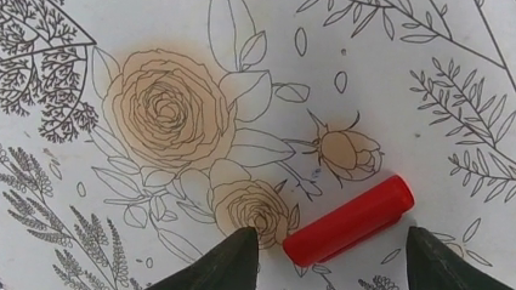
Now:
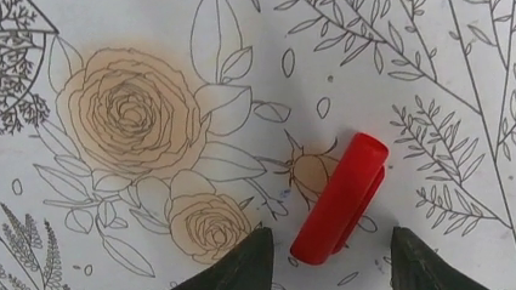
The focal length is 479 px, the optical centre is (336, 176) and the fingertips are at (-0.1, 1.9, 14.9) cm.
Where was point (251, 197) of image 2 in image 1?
[285, 179]
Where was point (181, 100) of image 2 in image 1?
[208, 91]
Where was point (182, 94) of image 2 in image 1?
[208, 85]
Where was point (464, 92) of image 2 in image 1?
[483, 47]
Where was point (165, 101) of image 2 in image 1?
[194, 94]
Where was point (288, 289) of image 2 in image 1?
[333, 270]
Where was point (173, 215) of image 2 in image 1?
[215, 204]
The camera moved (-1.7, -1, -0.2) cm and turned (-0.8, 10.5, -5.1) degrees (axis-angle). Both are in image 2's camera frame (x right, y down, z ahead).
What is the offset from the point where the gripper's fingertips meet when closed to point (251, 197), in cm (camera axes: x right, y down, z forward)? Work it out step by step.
Match in image 1: (285, 179)
Lens distortion: small
Corrected for the turn = (285, 179) rotated by (0.8, -10.5, 5.1) degrees = (194, 164)
Disparity in x = 194 - 251 = -57 px
Pixels from centre = 194 - 336 = -142 px
Depth = (focal length × move right - pixels from centre × move ahead) / disparity = (479 × (-1.7) - (-142) × (-0.2)) / (-57) = (-814.3 - 28.4) / (-57) = -842.7 / (-57) = 14.8 cm
Right of the camera = (x - centre x) × depth / focal length = (251 - 336) × 14.8 / 479 = -2.6 cm
Down from the camera = (y - centre y) × depth / focal length = (197 - 176) × 14.8 / 479 = 0.6 cm
Offset = (right, down, depth) - fingertips = (-2.6, 0.6, 14.8) - (-0.1, 1.9, 14.9) = (-2.5, -1.3, -0.1) cm
Would the fingertips close on that exact spot? maybe
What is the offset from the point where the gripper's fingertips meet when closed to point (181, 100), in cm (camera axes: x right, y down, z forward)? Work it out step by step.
Match in image 1: (208, 91)
Lens distortion: small
Corrected for the turn = (208, 91) rotated by (0.8, -10.5, 5.1) degrees = (117, 62)
Disparity in x = 117 - 181 = -64 px
Pixels from centre = 117 - 336 = -219 px
Depth = (focal length × move right - pixels from centre × move ahead) / disparity = (479 × (-1.7) - (-219) × (-0.2)) / (-64) = (-814.3 - 43.8) / (-64) = -858.1 / (-64) = 13.4 cm
Right of the camera = (x - centre x) × depth / focal length = (181 - 336) × 13.4 / 479 = -4.3 cm
Down from the camera = (y - centre y) × depth / focal length = (100 - 176) × 13.4 / 479 = -2.1 cm
Offset = (right, down, depth) - fingertips = (-4.3, -2.1, 13.4) - (-0.1, 1.9, 14.9) = (-4.2, -4.0, -1.5) cm
Would the fingertips close on that exact spot? no
